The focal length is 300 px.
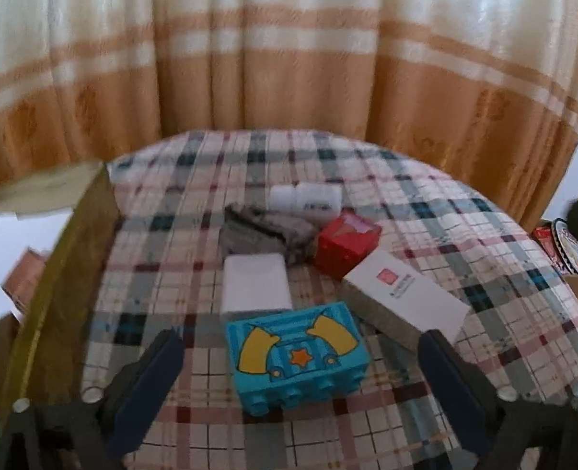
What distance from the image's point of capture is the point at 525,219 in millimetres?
575

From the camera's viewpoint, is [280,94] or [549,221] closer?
[280,94]

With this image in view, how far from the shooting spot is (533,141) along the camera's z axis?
1.429ft

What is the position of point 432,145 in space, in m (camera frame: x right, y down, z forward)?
(0.292, -0.188, 0.534)

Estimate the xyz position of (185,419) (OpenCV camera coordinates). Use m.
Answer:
(-0.055, 0.094, 0.122)

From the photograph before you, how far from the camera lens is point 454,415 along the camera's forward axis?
6.5 cm

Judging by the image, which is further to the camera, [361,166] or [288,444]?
[361,166]

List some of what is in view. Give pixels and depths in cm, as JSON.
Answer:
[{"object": "red box", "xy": [347, 245], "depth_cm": 18.4}, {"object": "plaid round table", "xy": [309, 464], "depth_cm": 10.8}, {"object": "flat white box", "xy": [256, 283], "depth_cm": 16.3}, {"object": "gold-rimmed tray", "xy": [69, 268], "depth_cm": 14.0}, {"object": "grey cloth", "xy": [268, 229], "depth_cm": 18.8}, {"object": "red logo", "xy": [387, 276], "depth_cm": 17.1}]

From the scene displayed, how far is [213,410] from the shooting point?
12.9 centimetres

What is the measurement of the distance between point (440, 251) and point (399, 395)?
5.32 inches

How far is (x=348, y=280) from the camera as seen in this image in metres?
0.17

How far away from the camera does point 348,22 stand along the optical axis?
0.31 meters

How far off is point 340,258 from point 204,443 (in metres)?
0.14

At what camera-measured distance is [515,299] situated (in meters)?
0.18

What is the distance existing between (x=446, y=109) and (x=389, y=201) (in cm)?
35.9

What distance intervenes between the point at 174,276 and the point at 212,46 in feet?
1.09

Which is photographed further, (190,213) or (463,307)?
(190,213)

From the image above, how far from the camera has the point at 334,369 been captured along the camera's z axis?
4.73 inches
